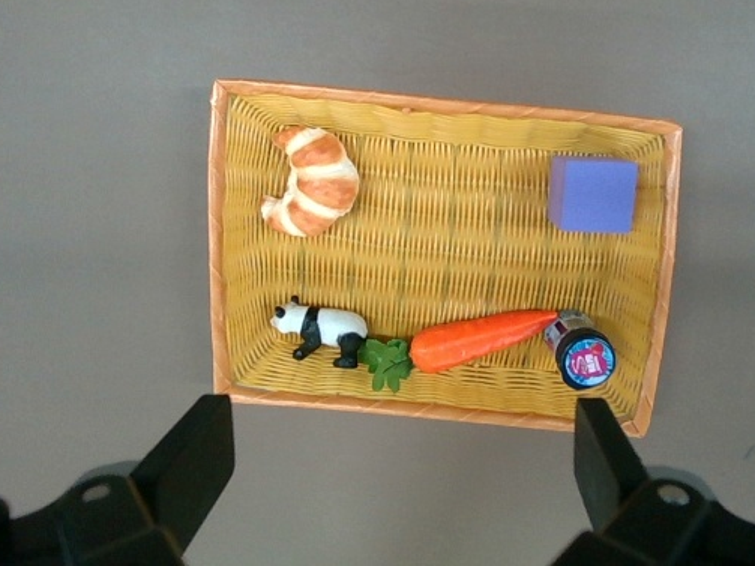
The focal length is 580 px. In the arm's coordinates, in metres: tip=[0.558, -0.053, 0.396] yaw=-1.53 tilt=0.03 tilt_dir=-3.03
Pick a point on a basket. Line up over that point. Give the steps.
Basket: at (446, 236)
Going straight down, the gripper lands at: (428, 229)
Error right in the picture ≈ 0.017 m
Error up in the picture ≈ -0.008 m
Picture right, in the arm's axes = (cos(yaw), sin(yaw)) = (cos(-1.53), sin(-1.53)) = (0.041, -0.999)
Picture up, in the arm's axes = (-sin(yaw), cos(yaw)) = (0.999, 0.041)
Move = error right × picture right + error up × picture up = 0.017 × (0.041, -0.999) + (-0.008) × (0.999, 0.041) = (-0.007, -0.017) m
Target = tip + move = (0.558, -0.053) + (-0.007, -0.017) = (0.551, -0.070) m
Length of the move = √((-0.007)² + (-0.017)²) = 0.018 m
Lined up before moving (within 0.02 m)? 0.018 < 0.02, so yes
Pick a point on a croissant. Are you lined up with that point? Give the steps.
Croissant: at (323, 176)
Going straight down, the gripper lands at: (428, 229)
Error right in the picture ≈ -0.088 m
Error up in the picture ≈ 0.055 m
Picture right, in the arm's axes = (cos(yaw), sin(yaw)) = (cos(-1.53), sin(-1.53)) = (0.041, -0.999)
Picture up, in the arm's axes = (-sin(yaw), cos(yaw)) = (0.999, 0.041)
Move = error right × picture right + error up × picture up = -0.088 × (0.041, -0.999) + 0.055 × (0.999, 0.041) = (0.051, 0.090) m
Target = tip + move = (0.558, -0.053) + (0.051, 0.090) = (0.609, 0.037) m
Length of the move = √(0.051² + 0.090²) = 0.103 m
Lined up (within 0.02 m)? 0.103 ≥ 0.02, so no
